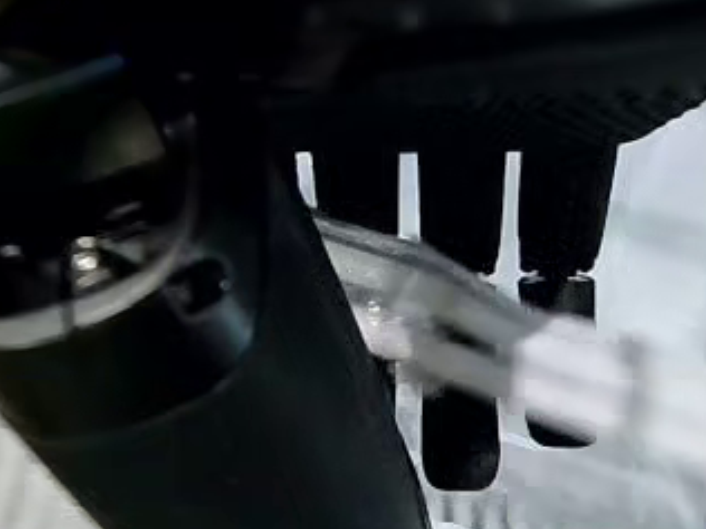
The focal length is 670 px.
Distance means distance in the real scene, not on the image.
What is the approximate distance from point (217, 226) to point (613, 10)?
1.41 inches

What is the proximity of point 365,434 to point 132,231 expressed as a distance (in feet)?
0.098

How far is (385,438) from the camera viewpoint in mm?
71

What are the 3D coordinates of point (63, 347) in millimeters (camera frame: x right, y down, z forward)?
(-21, 6, 50)

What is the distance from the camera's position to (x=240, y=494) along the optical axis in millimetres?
61

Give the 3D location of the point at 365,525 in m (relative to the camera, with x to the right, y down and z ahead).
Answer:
(0.001, 0.029, 0.071)

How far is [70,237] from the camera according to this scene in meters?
0.056

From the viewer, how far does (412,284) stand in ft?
0.381

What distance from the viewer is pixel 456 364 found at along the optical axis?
12.1 centimetres

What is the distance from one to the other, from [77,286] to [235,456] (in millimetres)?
19

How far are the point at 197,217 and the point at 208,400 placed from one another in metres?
0.014

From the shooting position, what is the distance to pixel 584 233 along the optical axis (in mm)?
129

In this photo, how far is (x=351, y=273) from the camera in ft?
0.374

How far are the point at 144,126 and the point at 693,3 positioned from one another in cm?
4.5

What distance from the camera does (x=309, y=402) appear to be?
0.195 feet

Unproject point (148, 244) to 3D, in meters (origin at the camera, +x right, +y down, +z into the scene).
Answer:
(-0.015, -0.001, 0.051)

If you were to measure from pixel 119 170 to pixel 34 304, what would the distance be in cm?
1.2

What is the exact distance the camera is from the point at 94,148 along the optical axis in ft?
0.181
